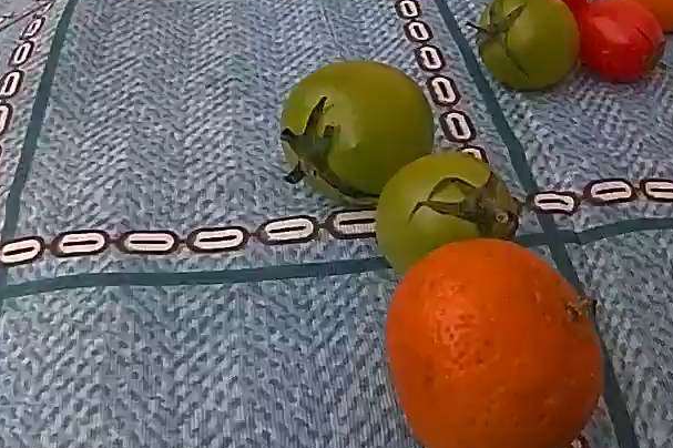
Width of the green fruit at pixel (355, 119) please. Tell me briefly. roughly 3.3 cm
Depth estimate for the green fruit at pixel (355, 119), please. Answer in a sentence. The camera is 13.7 cm from the green fruit at pixel (355, 119).
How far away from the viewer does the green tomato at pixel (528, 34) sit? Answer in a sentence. The depth is 16.5 cm.
